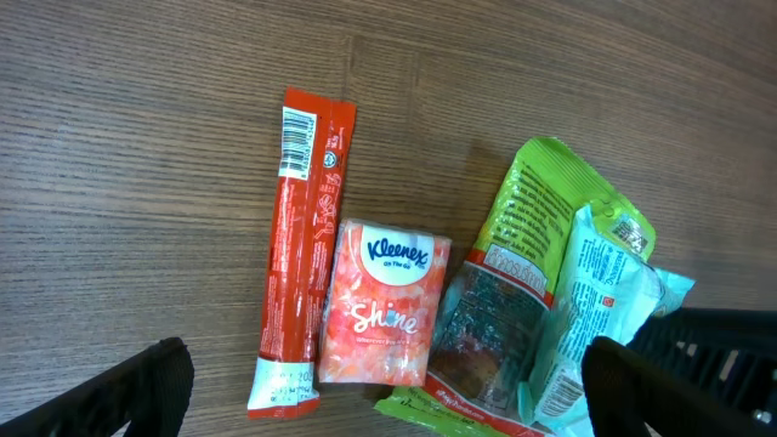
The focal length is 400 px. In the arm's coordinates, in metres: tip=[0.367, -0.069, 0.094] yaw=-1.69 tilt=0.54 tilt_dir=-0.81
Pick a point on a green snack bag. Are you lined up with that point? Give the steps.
Green snack bag: at (494, 305)
Going straight down, the gripper lands at: (315, 281)
Offset right in the picture ≈ 0.092 m
Offset up in the picture ≈ -0.016 m
Picture right, in the arm's axes = (cos(yaw), sin(yaw)) = (cos(-1.69), sin(-1.69)) = (-0.119, -0.993)
Picture up, in the arm's axes = (-sin(yaw), cos(yaw)) = (0.993, -0.119)
Move = offset right · picture right + offset up · picture up = 0.092 · (-0.119, -0.993) + (-0.016) · (0.993, -0.119) = (-0.027, -0.089) m
Goal = tip + move = (0.367, -0.069) + (-0.027, -0.089) = (0.340, -0.158) m
Length of the move = √((-0.027)² + (-0.089)²) = 0.093 m
Lined up (within 0.02 m)? 0.093 ≥ 0.02, so no
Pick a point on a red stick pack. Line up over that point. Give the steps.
Red stick pack: at (319, 117)
Going straight down, the gripper lands at: (315, 281)
Offset right in the picture ≈ 0.004 m
Offset up in the picture ≈ 0.077 m
Picture right, in the arm's axes = (cos(yaw), sin(yaw)) = (cos(-1.69), sin(-1.69)) = (-0.119, -0.993)
Picture up, in the arm's axes = (-sin(yaw), cos(yaw)) = (0.993, -0.119)
Move = offset right · picture right + offset up · picture up = 0.004 · (-0.119, -0.993) + 0.077 · (0.993, -0.119) = (0.076, -0.013) m
Goal = tip + move = (0.367, -0.069) + (0.076, -0.013) = (0.443, -0.082) m
Length of the move = √(0.076² + (-0.013)²) = 0.077 m
Lined up already (within 0.02 m)? 0.077 ≥ 0.02, so no
